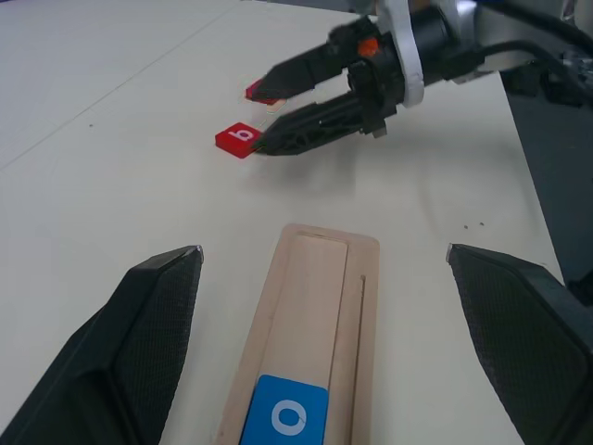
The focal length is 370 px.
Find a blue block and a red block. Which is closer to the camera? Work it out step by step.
Blue block: at (287, 413), depth ≈ 16.3 cm
Red block: at (237, 139), depth ≈ 29.0 cm
Depths: 16.3 < 29.0
Closer: blue block
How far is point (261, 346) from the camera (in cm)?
18.8
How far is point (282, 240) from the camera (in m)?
0.243
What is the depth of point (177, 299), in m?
0.083
